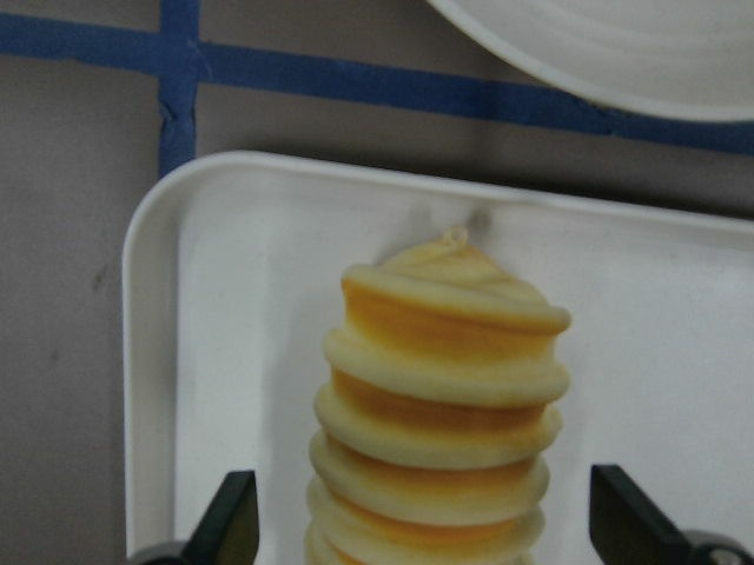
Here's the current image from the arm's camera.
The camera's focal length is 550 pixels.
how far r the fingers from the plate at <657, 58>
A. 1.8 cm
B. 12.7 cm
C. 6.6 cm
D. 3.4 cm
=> B
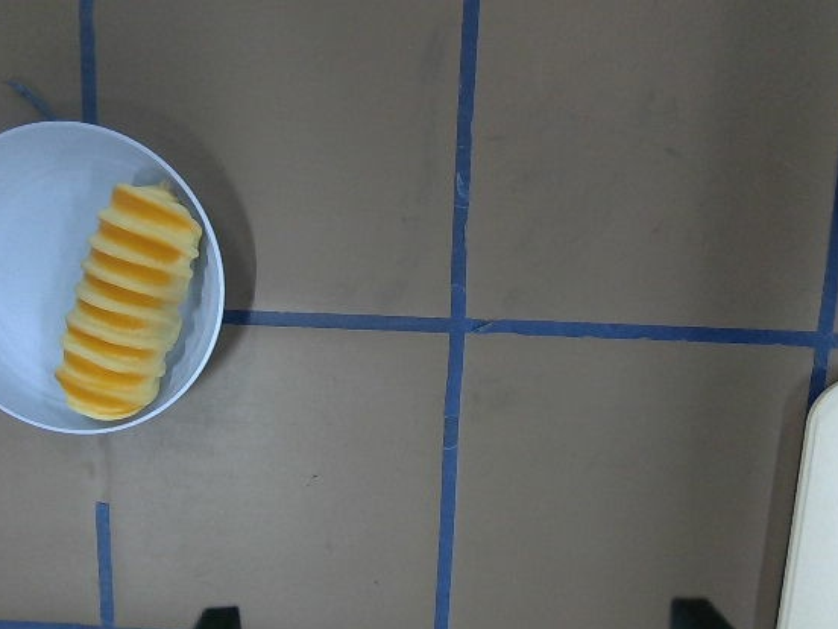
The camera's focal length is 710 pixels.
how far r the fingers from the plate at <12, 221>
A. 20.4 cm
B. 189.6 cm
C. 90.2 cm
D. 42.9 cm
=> D
